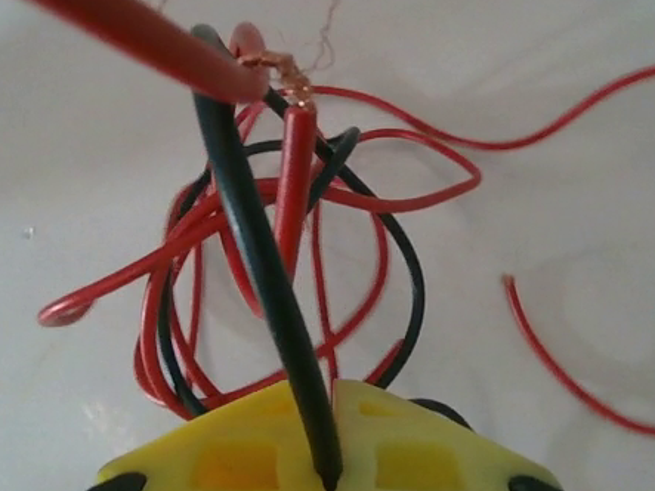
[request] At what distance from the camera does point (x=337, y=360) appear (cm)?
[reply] 20.4 cm
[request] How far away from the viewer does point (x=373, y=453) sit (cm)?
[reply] 7.2 cm
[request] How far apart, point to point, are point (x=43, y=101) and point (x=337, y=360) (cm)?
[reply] 17.7 cm
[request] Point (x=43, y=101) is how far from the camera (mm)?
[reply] 257 mm
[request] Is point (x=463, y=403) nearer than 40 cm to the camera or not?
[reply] yes
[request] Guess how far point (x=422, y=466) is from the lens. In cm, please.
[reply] 7.5 cm
